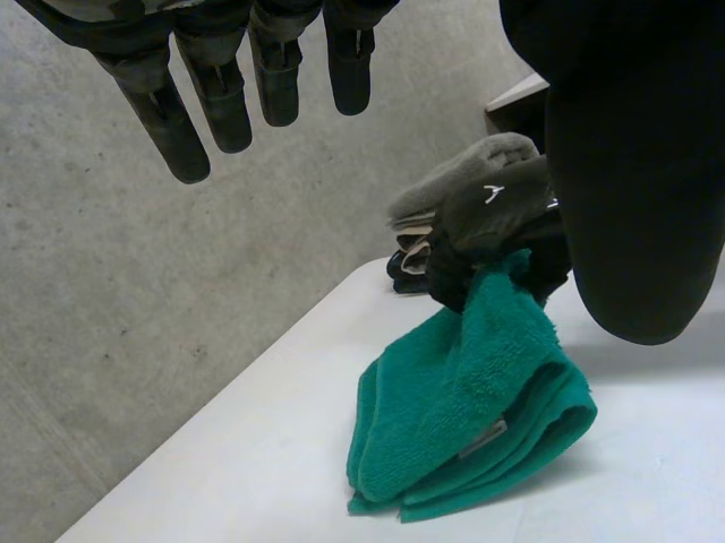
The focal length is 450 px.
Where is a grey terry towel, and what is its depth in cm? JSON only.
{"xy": [496, 152], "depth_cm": 57.9}
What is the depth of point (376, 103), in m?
1.171
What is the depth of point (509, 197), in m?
0.315
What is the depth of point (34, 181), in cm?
58.2
